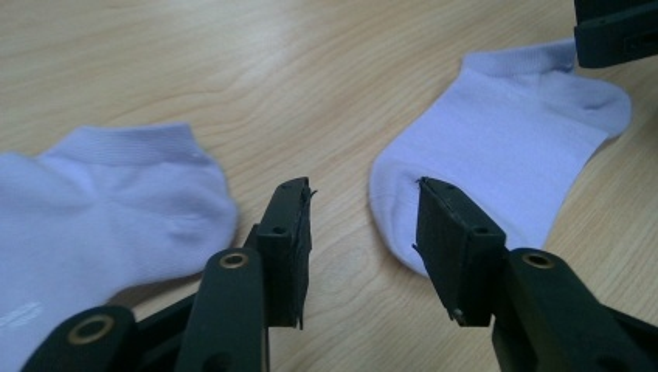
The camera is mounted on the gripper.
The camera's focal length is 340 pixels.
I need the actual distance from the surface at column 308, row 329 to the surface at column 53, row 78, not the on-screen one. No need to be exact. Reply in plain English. roughly 19 cm
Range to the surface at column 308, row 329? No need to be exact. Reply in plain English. It's roughly 12 cm from the lens.
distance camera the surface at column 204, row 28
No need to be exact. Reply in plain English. Approximately 22 cm.
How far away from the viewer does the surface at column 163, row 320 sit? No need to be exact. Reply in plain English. 6 cm or so.
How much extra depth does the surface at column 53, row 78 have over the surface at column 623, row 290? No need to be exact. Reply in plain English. About 4 cm further away.
